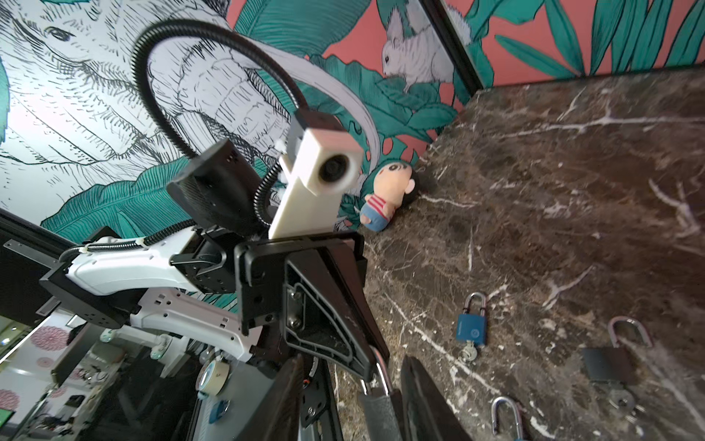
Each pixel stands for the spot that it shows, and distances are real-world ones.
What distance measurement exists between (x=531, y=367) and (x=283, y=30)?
2.384 feet

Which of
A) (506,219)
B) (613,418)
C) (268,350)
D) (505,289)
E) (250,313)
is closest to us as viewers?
(250,313)

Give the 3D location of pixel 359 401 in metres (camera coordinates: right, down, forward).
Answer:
(0.017, 0.269, 0.413)

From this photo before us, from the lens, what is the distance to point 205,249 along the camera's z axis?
0.27 m

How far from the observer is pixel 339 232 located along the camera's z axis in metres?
0.20

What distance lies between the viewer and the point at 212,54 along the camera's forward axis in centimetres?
54.0

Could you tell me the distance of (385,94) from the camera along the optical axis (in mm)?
677

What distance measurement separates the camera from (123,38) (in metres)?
0.49

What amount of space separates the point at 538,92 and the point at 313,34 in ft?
1.67

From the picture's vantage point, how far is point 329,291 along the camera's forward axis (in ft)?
0.48

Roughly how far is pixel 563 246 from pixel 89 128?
893 millimetres

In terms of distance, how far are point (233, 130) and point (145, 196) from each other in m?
0.27

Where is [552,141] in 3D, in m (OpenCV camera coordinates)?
(0.351, -0.141, 0.427)

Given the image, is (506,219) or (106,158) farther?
(106,158)

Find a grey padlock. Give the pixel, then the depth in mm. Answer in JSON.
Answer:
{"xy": [377, 416], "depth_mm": 63}

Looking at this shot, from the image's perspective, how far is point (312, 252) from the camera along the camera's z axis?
0.543ft

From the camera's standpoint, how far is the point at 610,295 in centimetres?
26.9

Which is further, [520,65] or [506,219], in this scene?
[520,65]
